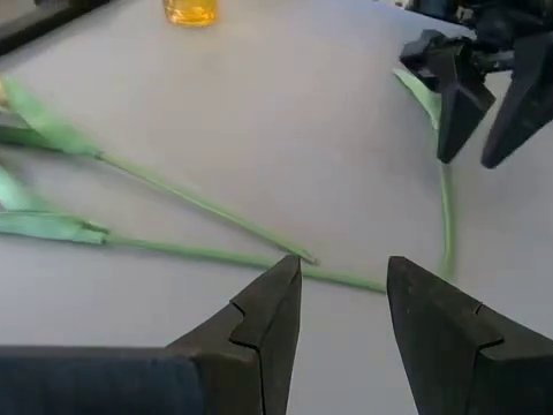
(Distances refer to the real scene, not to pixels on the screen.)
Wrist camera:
Q: I want to know how far pixel 196,128 is from pixel 256,226. Answer in a sentence.
A: I'd say 11.5 cm.
Q: From pixel 75,356, how far is pixel 182,88? Tell me briefly.
A: 34.8 cm or so.
Q: Pixel 127,121 to pixel 63,157, how far? Tell me briefly.
A: Estimated: 5.6 cm.
Q: Tell me the distance between the camera and pixel 256,226. Answer in a sentence.
A: The depth is 25.3 cm.
Q: Compared with pixel 220,72, is pixel 75,356 closer to the camera? Yes or no?
A: Yes.
Q: Along the viewing direction, how far away is pixel 127,121? Tell me briefly.
A: Maybe 32.2 cm.
Q: Would pixel 182,88 be farther from the viewpoint than pixel 63,157? Yes or no?
A: Yes.
